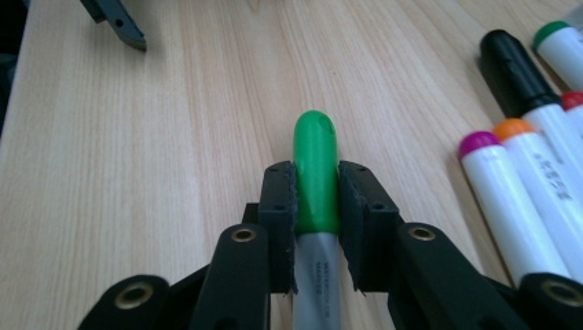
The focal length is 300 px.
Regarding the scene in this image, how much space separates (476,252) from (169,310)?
0.344ft

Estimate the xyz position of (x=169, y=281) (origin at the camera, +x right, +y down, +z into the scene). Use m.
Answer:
(-0.043, 0.041, 0.105)

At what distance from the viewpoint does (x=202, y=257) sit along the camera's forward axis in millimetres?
109

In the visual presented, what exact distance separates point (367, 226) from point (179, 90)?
0.374 feet

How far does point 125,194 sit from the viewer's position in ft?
0.392

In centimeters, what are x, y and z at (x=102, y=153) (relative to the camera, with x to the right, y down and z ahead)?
(-8.1, -0.5, 12.8)

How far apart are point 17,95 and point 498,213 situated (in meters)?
0.213

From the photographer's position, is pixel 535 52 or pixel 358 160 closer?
pixel 358 160

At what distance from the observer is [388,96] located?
140 millimetres

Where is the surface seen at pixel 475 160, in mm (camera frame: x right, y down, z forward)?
(70, -2, 113)

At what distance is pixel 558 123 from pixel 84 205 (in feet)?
0.621

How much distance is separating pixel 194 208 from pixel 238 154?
28mm

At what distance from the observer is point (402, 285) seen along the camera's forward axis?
6.6 cm

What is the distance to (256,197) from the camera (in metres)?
0.119

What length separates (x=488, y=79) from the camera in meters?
0.144

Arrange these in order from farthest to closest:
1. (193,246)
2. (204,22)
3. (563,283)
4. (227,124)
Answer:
(204,22) > (227,124) > (193,246) > (563,283)

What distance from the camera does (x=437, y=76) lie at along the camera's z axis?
145mm

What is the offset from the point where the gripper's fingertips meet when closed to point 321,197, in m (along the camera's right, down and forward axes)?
(0.000, 0.003, -0.022)

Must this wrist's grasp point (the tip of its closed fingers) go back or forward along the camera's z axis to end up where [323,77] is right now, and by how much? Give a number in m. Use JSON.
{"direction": "forward", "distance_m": 0.033}

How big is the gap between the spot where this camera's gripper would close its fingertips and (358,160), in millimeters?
25

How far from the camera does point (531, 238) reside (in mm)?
97

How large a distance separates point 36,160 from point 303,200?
11.9cm

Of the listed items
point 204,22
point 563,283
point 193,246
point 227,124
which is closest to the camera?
point 563,283

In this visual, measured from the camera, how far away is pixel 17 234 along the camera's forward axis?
0.113 m

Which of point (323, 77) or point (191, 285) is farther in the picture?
point (323, 77)

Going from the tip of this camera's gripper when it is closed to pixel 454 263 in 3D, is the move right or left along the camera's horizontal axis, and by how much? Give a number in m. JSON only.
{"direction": "right", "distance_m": 0.022}

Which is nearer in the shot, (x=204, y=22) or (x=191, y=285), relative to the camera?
(x=191, y=285)
